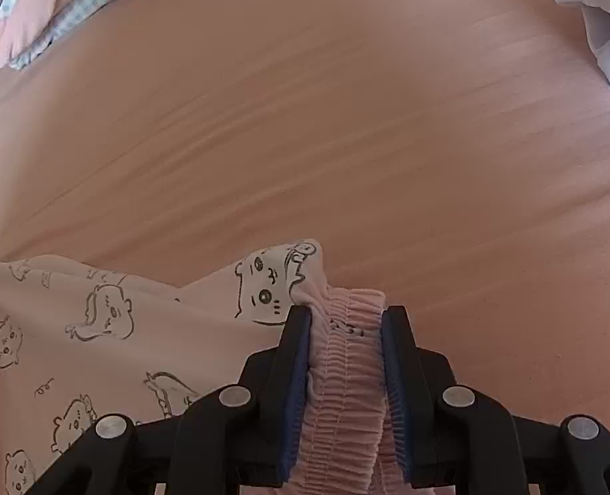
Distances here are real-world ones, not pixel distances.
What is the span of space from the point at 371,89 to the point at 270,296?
143mm

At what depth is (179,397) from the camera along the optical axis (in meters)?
0.16

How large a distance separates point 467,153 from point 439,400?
0.13 meters

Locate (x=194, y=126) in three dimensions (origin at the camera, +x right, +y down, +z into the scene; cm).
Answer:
(-8.3, -8.8, 28.7)

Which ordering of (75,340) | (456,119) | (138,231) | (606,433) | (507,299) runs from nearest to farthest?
(606,433) → (507,299) → (456,119) → (75,340) → (138,231)

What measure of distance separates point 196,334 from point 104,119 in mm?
320

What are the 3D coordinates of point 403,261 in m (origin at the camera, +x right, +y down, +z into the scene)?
(0.040, 0.006, 0.167)

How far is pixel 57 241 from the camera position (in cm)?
31.5

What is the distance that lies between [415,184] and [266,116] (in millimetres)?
119

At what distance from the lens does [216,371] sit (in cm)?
15.0

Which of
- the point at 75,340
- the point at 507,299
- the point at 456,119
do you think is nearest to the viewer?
the point at 507,299

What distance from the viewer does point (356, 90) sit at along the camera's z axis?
22.8cm

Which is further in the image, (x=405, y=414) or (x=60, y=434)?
(x=60, y=434)

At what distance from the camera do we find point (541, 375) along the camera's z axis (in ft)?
0.40

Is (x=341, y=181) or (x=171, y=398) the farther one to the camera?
(x=341, y=181)

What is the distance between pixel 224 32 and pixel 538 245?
334 millimetres

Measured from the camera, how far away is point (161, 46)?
0.40m

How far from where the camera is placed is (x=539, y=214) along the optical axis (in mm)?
146

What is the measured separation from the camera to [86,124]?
400mm

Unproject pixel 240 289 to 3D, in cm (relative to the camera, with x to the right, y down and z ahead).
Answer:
(-2.4, 1.6, 15.2)

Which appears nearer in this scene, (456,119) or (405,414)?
(405,414)

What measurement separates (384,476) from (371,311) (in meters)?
0.05

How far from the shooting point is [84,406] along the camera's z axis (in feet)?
0.62
